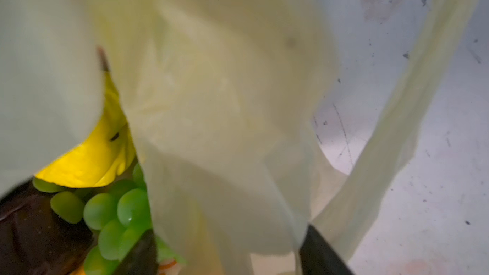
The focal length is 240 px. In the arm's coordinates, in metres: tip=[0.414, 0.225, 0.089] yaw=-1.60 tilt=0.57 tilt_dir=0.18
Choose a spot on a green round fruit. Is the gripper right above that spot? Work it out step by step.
Green round fruit: pixel (100, 207)
Going straight down, the gripper lands at: (237, 190)
Error right in the picture ≈ -0.071 m
Error up in the picture ≈ 0.001 m
Picture right, in the arm's axes = (cos(yaw), sin(yaw)) = (cos(-1.60), sin(-1.60)) = (-0.029, -1.000)
Picture up, in the arm's axes = (-sin(yaw), cos(yaw)) = (1.000, -0.029)
Move = error right × picture right + error up × picture up = -0.071 × (-0.029, -1.000) + 0.001 × (1.000, -0.029) = (0.003, 0.071) m
New position = tip + move = (0.414, 0.225) + (0.003, 0.071) = (0.417, 0.296) m
Distance to move = √(0.003² + 0.071²) = 0.071 m
Lined up (within 0.02 m)? 0.071 ≥ 0.02, so no
